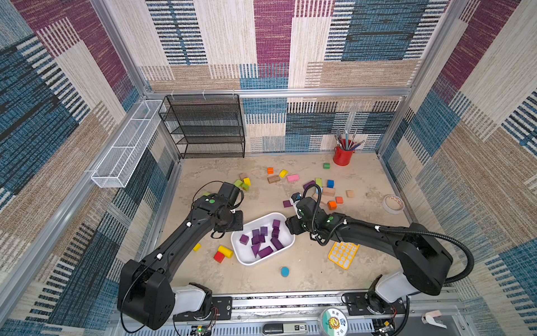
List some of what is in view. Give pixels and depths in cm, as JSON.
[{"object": "small purple cube", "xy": [244, 239], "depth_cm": 89.6}, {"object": "blue round block", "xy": [285, 271], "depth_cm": 81.3}, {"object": "red pen cup", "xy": [342, 158], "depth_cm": 116.8}, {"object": "red cube block", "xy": [219, 257], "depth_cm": 85.9}, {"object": "yellow small block", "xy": [284, 172], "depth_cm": 114.1}, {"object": "brown wooden brick", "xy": [273, 178], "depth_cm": 110.6}]
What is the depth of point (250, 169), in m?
1.163
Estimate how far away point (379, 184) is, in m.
1.099
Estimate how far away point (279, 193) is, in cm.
106.2
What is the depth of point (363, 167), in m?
1.158
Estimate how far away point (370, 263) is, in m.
0.845
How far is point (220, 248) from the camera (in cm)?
86.6
